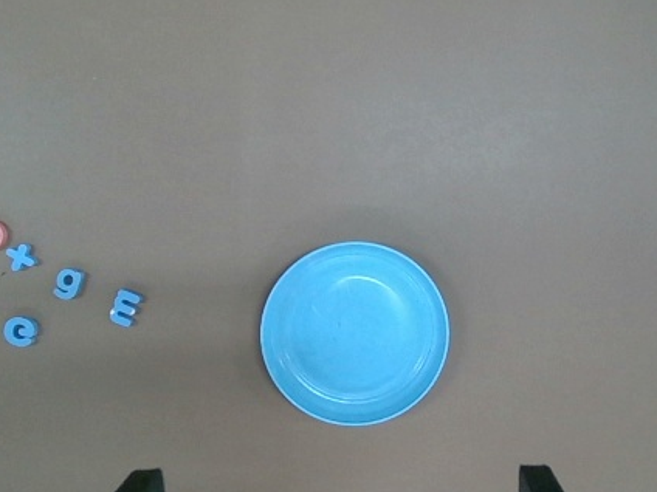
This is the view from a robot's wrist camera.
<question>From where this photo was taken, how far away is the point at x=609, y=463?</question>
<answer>The point at x=609, y=463 sits about 0.652 m away.</answer>
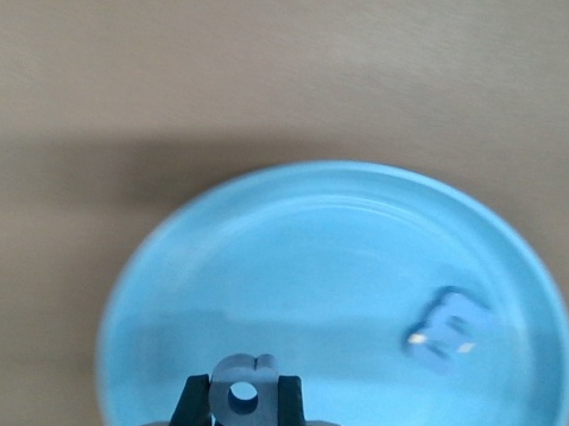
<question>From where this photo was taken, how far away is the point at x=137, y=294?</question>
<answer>The point at x=137, y=294 sits about 0.192 m away.</answer>
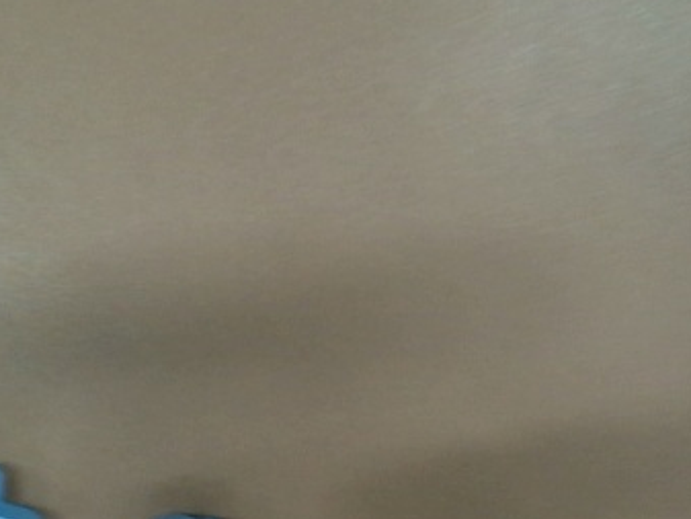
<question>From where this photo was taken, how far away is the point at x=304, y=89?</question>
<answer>The point at x=304, y=89 sits about 0.195 m away.</answer>
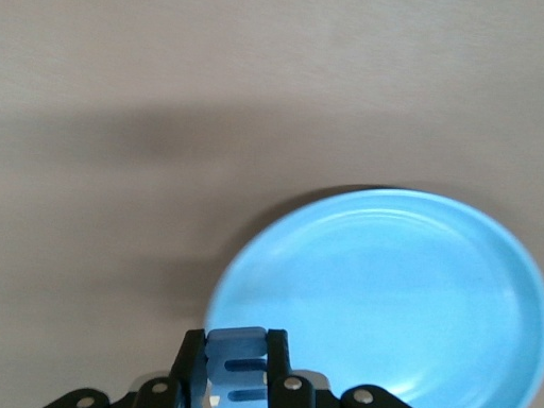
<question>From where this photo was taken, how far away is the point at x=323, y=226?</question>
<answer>The point at x=323, y=226 sits about 0.238 m away.</answer>
